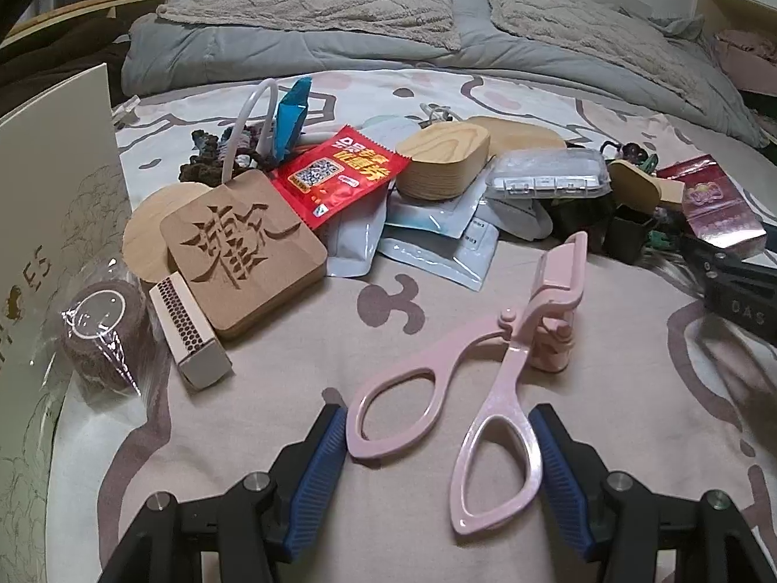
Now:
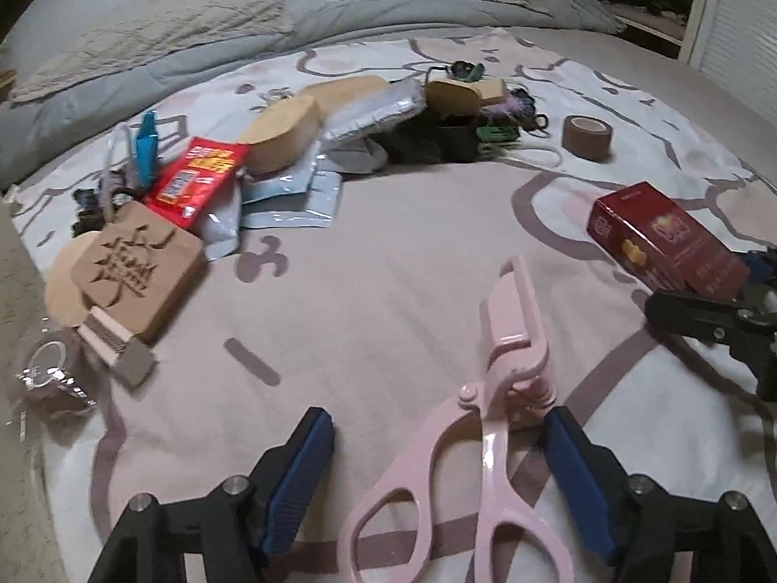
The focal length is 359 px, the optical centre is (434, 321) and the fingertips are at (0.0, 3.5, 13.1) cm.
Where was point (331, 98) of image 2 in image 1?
[502, 139]
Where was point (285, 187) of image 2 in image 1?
[436, 223]
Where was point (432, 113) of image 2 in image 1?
[610, 198]
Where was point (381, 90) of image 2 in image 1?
[559, 151]
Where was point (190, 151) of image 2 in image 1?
[339, 140]
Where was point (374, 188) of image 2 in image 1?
[530, 261]
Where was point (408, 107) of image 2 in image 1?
[594, 186]
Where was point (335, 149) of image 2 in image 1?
[500, 201]
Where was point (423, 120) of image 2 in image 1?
[601, 203]
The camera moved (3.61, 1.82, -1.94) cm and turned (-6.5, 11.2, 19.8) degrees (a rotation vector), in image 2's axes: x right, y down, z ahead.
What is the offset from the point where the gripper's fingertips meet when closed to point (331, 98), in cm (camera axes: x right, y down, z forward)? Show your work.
Same point in image 1: (502, 139)
Lens distortion: too large to triangulate
Estimated depth ≈ 23.7 cm
Right of the camera ≈ -8.2 cm
Down from the camera ≈ -17.8 cm
Offset = (right, down, depth) − fingertips = (-8.2, -17.8, 23.7) − (0.0, 3.5, 13.1) = (-8.2, -21.3, 10.6) cm
Between the fingers? no
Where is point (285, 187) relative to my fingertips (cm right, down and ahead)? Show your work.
Same point in image 1: (436, 223)
Lens distortion: too large to triangulate
Estimated depth ≈ 19.4 cm
Right of the camera ≈ -9.1 cm
Down from the camera ≈ -8.2 cm
Offset = (right, down, depth) − fingertips = (-9.1, -8.2, 19.4) − (0.0, 3.5, 13.1) = (-9.1, -11.7, 6.3) cm
Between the fingers? no
